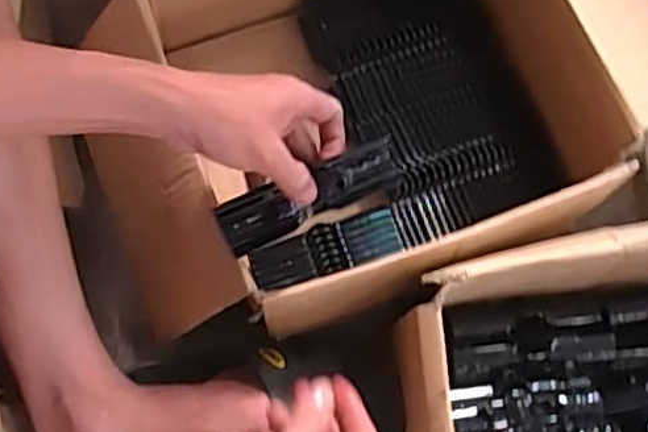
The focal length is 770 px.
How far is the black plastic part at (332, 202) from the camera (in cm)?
54.5
